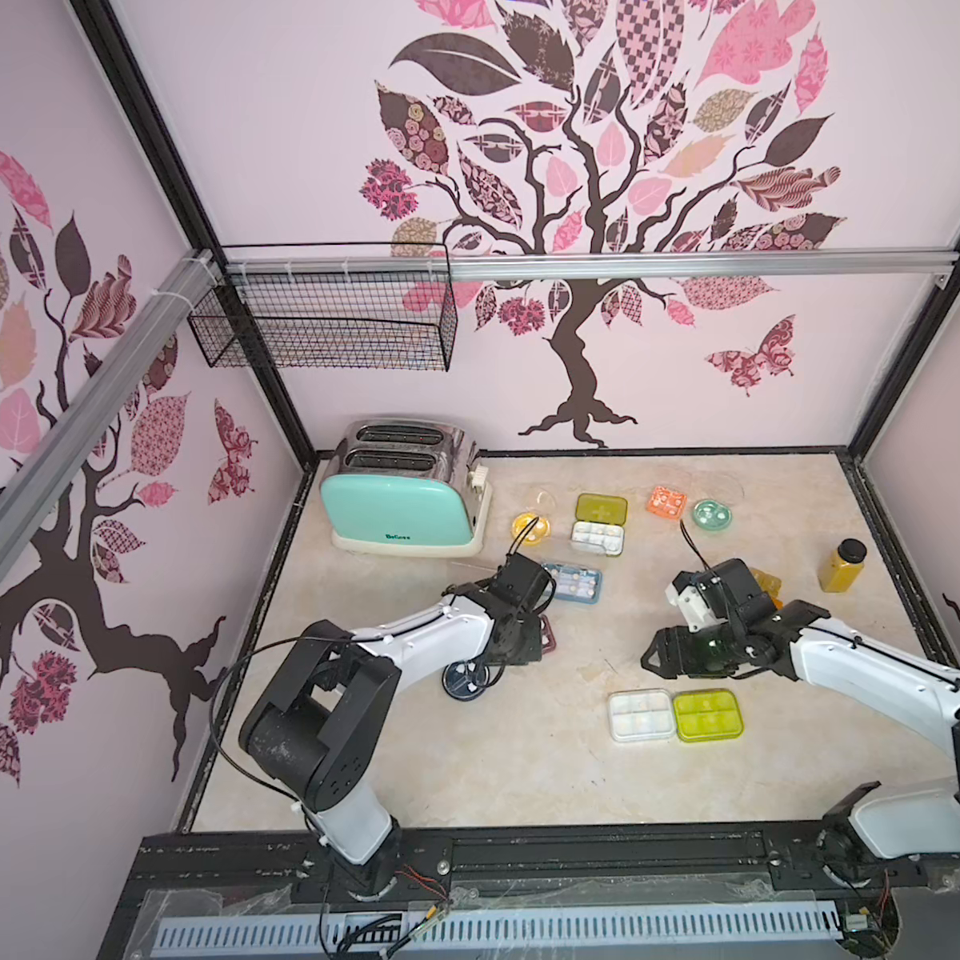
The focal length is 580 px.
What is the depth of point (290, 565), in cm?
106.5
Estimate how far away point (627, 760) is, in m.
0.838
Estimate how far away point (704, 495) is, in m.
1.158
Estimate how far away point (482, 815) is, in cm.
79.5
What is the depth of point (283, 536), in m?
1.158
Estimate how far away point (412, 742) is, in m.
0.848
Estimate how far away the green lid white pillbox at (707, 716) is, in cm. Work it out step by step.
Physical size ≈ 10.5 cm
Edge pixels: (672, 717), (742, 714)
Size in pixels = √((742 − 672)² + (717 − 714)²) = 70 px
Distance = focal length × physical size / size in pixels = 580 × 10.5 / 70 = 87.0 cm
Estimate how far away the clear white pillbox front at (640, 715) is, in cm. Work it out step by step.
Physical size ≈ 9.8 cm
Edge pixels: (608, 715), (673, 715)
Size in pixels = 673 − 608 = 65 px
Distance = focal length × physical size / size in pixels = 580 × 9.8 / 65 = 87.4 cm
